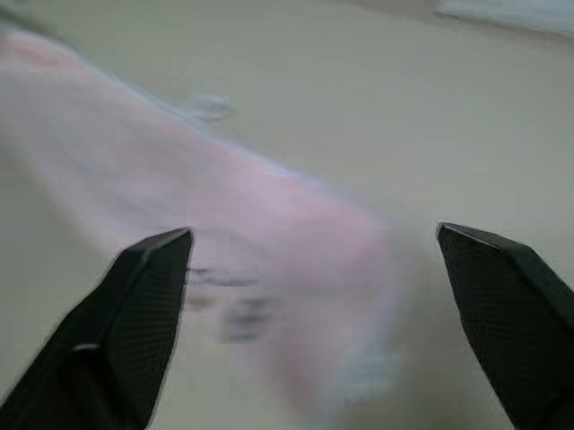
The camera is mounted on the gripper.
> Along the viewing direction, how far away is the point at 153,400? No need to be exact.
Roughly 0.07 m
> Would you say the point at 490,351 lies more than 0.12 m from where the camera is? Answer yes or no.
No
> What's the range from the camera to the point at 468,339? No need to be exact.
Roughly 0.09 m
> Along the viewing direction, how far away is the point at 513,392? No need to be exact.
Roughly 0.07 m
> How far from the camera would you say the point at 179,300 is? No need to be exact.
Roughly 0.09 m
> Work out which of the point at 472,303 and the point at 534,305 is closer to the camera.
The point at 534,305
